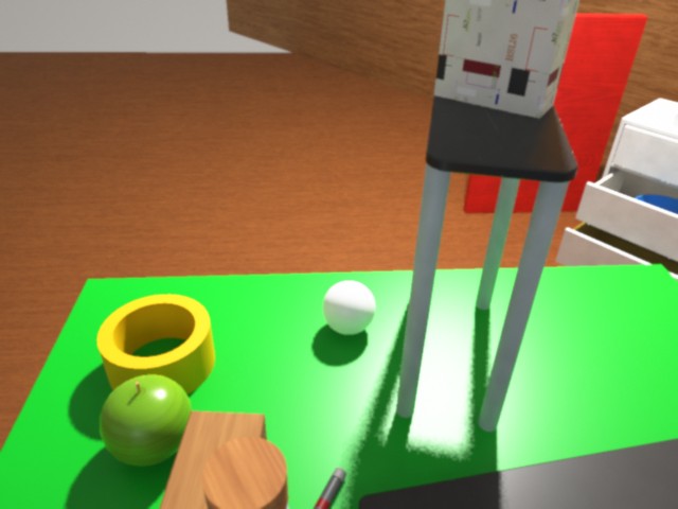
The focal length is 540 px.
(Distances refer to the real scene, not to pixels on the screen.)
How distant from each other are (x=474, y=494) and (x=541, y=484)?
0.057 metres

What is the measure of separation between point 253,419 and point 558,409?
0.291 metres

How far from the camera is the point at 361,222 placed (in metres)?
2.323

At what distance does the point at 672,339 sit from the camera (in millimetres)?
591

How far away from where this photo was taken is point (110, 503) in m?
0.425

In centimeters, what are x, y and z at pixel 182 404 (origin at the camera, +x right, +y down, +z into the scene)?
(-12.7, 12.2, 44.2)

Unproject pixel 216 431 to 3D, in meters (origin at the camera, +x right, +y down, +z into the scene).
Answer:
(-0.089, 0.129, 0.396)

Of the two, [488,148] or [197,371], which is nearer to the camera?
[488,148]

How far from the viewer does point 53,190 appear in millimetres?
2496

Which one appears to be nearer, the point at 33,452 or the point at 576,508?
the point at 576,508

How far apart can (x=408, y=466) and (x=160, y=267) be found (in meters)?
1.731

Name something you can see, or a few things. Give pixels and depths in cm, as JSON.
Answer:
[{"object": "ball", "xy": [349, 308], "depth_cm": 55.2}]

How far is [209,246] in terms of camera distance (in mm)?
2146

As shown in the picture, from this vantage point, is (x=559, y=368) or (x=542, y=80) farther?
(x=559, y=368)

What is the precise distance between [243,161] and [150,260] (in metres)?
0.908

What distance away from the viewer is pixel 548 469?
1.457ft

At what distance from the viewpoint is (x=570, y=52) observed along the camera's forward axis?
2024 millimetres

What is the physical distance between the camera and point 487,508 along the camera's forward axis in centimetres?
41.5
